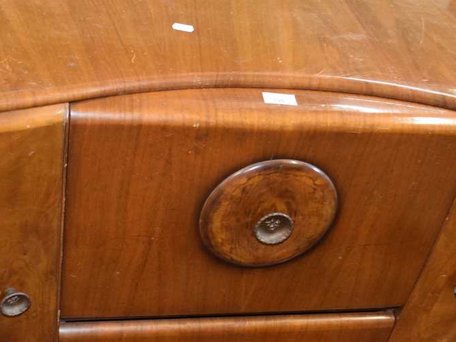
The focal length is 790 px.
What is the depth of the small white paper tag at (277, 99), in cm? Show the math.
Edge pixels: (262, 97), (296, 100)
Real size ≈ 3.8 cm
Apparent size = √((296 − 262)² + (100 − 97)²) = 34 px
Depth = focal length × real size / apparent size = 790 × 3.8 / 34 = 88.3 cm
